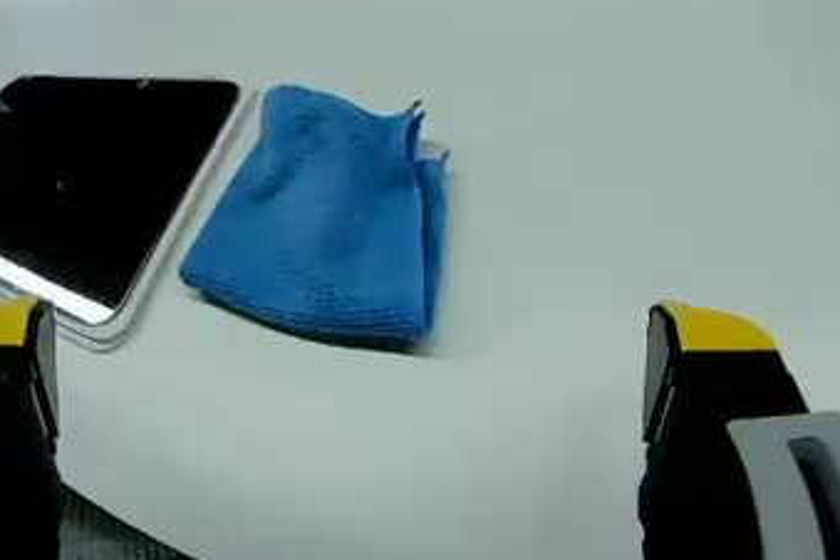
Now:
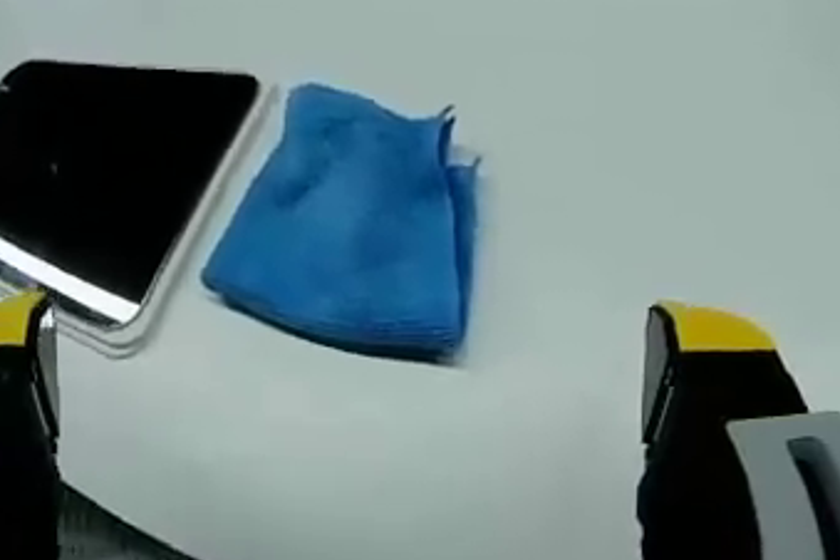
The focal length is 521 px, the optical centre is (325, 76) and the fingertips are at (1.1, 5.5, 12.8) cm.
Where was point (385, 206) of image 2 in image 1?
[353, 199]
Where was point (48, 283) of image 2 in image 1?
[31, 288]
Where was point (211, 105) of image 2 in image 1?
[194, 111]
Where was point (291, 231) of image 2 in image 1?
[264, 226]
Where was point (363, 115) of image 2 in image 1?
[335, 113]
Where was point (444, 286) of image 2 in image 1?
[411, 274]
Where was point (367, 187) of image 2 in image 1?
[338, 181]
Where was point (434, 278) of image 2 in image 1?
[401, 267]
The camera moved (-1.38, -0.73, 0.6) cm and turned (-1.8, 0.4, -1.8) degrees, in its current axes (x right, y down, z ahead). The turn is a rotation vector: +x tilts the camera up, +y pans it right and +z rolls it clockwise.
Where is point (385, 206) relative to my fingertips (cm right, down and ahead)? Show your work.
Match in image 1: (353, 199)
Lens distortion: small
Corrected for the turn = (353, 199) rotated by (1.8, -0.4, 1.8) degrees = (346, 183)
Disparity in x = 346 - 385 = -39 px
Pixels from centre = 346 - 325 = 21 px
Depth = (focal length * move right - pixels from centre * move ahead) / disparity = (521 * (-1.38) - 21 * 0.6) / (-39) = (-718.98 - 12.6) / (-39) = -731.58 / (-39) = 18.8 cm
Right of the camera = (x - centre x) * depth / focal length = (385 - 325) * 18.8 / 521 = 2.2 cm
Down from the camera = (y - centre y) * depth / focal length = (206 - 76) * 18.8 / 521 = 4.7 cm
Offset = (right, down, depth) - fingertips = (2.2, 4.7, 18.8) - (1.1, 5.5, 12.8) = (1.1, -0.8, 6.0) cm
Between the fingers? no
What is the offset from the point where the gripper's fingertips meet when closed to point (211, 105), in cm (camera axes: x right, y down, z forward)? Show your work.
Match in image 1: (194, 111)
Lens distortion: too large to triangulate
Depth by eye ≈ 27.4 cm
Right of the camera = (x - centre x) * depth / focal length = (211 - 325) * 27.4 / 521 = -6.0 cm
Down from the camera = (y - centre y) * depth / focal length = (105 - 76) * 27.4 / 521 = 1.5 cm
Offset = (right, down, depth) - fingertips = (-6.0, 1.5, 27.4) - (1.1, 5.5, 12.8) = (-7.1, -4.0, 14.6) cm
Between the fingers? no
